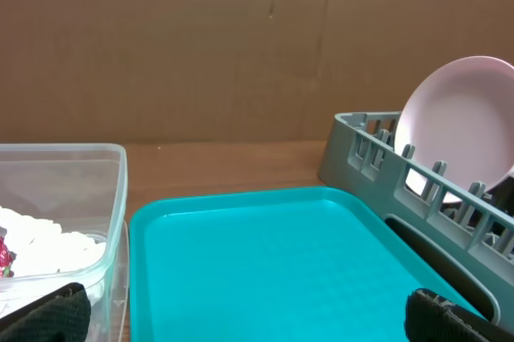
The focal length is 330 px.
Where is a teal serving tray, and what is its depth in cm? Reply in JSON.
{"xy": [276, 276], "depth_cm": 33.4}
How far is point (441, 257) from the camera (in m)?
0.345
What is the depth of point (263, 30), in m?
0.551
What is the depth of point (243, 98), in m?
0.603
